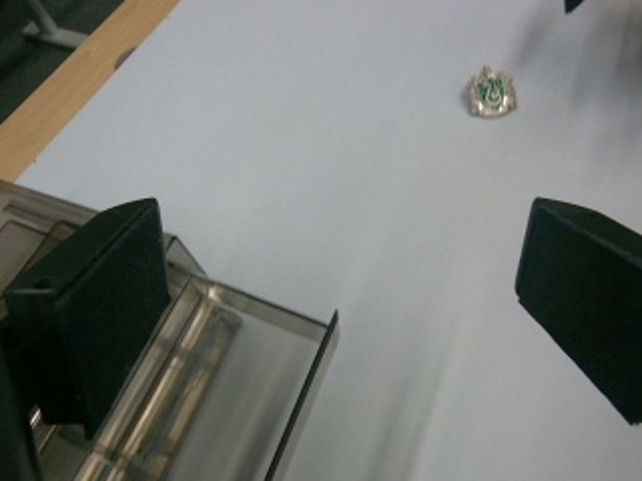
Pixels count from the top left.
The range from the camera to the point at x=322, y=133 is 33.8 cm.
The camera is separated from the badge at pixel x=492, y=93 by 32.1 cm.
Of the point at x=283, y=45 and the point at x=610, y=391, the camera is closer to the point at x=610, y=391.
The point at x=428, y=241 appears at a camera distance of 28.0 cm.
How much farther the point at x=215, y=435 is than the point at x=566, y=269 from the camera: 15.4 cm.
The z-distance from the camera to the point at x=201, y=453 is 23.4 cm.
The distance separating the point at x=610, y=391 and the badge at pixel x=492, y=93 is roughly 28.9 cm.
